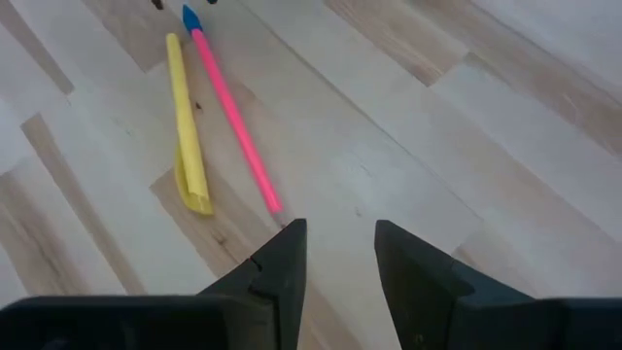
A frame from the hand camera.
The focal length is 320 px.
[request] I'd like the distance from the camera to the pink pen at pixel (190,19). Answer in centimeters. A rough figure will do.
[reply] 23 centimeters
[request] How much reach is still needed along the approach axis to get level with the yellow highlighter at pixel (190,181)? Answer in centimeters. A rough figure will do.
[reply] 8 centimeters
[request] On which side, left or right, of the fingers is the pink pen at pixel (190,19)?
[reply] left
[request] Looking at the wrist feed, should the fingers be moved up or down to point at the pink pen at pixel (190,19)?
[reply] up
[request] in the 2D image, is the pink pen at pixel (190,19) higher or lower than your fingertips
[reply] higher
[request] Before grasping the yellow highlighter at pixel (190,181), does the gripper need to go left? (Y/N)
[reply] Y
